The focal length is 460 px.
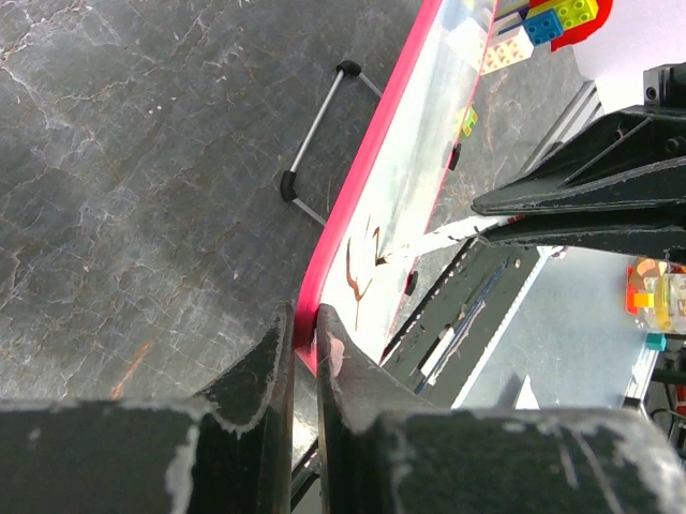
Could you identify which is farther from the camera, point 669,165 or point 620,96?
point 620,96

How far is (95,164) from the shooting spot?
0.28 metres

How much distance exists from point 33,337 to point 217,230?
0.14 m

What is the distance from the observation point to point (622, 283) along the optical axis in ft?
2.94

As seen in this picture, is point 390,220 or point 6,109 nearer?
point 390,220

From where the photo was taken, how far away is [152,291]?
1.011 ft

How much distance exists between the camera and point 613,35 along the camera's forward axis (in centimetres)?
78.1

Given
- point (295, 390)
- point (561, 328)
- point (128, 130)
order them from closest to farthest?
point (128, 130) → point (295, 390) → point (561, 328)

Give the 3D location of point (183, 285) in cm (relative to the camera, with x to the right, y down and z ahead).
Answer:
(-11.4, 2.0, 32.4)

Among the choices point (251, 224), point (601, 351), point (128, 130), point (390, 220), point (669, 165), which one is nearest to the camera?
point (669, 165)

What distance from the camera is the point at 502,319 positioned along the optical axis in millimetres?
607

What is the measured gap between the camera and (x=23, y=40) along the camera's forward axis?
0.855ft

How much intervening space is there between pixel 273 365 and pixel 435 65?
6.43 inches

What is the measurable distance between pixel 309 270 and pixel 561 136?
732mm

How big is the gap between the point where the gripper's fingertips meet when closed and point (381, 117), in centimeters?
7.1

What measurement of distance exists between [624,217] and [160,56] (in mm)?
299

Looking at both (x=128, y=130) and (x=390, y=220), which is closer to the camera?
(x=390, y=220)

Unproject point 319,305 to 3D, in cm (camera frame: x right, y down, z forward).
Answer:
(-0.7, 1.4, 13.7)

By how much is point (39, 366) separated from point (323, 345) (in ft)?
0.77

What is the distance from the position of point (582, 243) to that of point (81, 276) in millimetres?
277

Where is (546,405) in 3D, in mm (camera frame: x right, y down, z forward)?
(288, 212, 679)

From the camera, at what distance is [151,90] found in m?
0.31

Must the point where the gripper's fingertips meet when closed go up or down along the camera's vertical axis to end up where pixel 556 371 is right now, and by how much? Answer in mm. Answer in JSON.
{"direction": "down", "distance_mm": 150}

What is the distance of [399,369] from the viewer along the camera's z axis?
47.4 cm

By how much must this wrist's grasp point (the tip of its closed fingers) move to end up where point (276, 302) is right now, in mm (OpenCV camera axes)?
(-43, 18, 227)

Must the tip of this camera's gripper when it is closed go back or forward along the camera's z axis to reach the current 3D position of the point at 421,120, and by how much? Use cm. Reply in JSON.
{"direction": "forward", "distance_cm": 7.2}

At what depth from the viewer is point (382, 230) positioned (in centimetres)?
21.0
